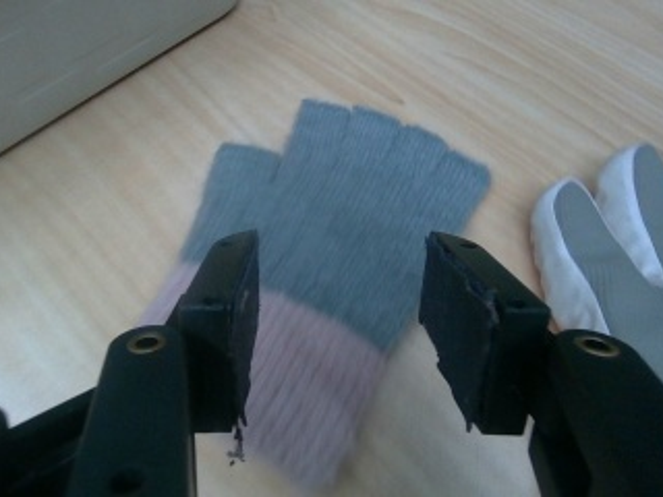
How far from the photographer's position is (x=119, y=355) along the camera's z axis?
6.4 centimetres

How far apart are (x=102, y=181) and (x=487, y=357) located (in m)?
0.180

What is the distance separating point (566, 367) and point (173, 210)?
0.163 meters

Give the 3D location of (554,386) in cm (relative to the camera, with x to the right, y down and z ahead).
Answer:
(3.2, 2.0, 6.8)

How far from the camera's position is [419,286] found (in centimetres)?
17.0

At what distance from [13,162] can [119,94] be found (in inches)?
2.33

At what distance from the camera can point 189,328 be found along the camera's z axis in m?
0.071

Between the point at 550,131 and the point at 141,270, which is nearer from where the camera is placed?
the point at 141,270

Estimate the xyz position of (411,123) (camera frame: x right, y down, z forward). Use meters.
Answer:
(0.039, -0.062, 0.224)

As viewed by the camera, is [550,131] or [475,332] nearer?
[475,332]

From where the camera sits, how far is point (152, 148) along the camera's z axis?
0.204m

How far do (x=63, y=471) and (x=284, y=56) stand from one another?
226 millimetres

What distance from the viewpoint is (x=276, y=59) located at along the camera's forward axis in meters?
0.239

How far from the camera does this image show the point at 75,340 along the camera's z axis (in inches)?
6.28

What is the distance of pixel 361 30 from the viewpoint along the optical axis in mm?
255

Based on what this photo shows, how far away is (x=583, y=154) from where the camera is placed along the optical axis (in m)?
0.224

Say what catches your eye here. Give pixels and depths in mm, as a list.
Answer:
- grey plastic bin [15,73]: 173 mm

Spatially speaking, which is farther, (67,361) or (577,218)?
(577,218)
